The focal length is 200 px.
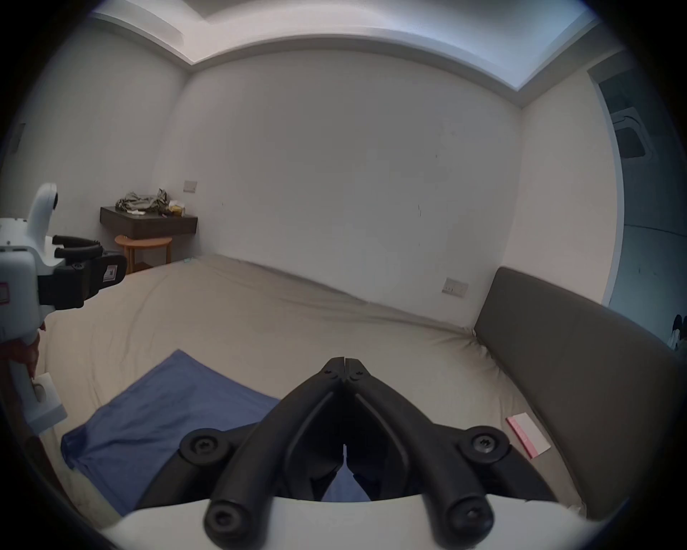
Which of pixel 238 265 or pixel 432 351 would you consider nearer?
pixel 432 351

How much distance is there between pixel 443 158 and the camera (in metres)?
1.049

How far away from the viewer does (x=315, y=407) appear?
0.226 ft

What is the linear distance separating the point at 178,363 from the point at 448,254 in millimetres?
1406

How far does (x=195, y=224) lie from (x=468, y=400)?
6.665 ft

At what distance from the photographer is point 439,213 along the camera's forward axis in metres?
1.131

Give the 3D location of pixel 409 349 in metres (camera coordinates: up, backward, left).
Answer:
(-0.328, -0.835, -0.293)

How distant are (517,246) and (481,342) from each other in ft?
2.147

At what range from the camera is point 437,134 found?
1.015m

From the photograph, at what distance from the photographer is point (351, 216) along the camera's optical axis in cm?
121.2

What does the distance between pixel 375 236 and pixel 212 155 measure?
4.717 feet

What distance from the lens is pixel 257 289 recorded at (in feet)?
3.316

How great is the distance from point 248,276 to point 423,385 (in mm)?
1065

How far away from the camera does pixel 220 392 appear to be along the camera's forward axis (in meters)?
0.388

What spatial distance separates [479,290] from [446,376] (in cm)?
77.5

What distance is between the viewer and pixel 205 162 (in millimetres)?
1250

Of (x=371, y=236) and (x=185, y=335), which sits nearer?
(x=185, y=335)

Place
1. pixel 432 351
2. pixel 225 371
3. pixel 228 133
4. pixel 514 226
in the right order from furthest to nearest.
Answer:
pixel 228 133 → pixel 514 226 → pixel 432 351 → pixel 225 371

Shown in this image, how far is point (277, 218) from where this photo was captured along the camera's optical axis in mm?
1276

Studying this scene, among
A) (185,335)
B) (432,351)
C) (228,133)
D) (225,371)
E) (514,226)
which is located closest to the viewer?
(225,371)

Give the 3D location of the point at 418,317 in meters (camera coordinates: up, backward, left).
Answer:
(-0.267, -1.238, -0.483)

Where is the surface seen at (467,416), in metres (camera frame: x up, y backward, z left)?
(-0.456, -0.473, -0.400)

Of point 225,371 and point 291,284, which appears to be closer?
point 225,371
